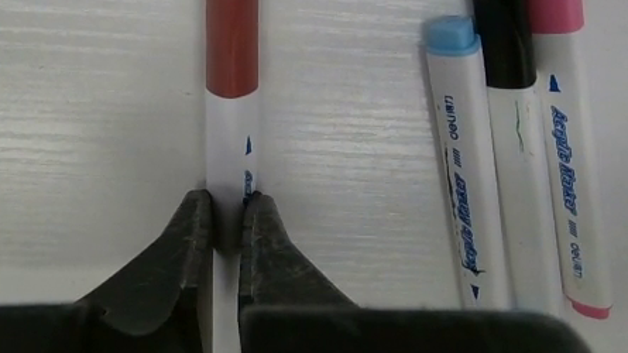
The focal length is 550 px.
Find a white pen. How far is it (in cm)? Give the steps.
Pixel: (452, 40)
Endpoints: (443, 167), (493, 160)
Apparent size = sqrt((493 - 443)^2 + (167 - 160)^2) = 50 px
Physical size: about 1.3 cm
Depth = focal length * physical size / apparent size = 550 * 1.3 / 50 = 14.3 cm
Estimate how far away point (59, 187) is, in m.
0.145
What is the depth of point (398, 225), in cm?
15.7
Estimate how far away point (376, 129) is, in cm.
14.6
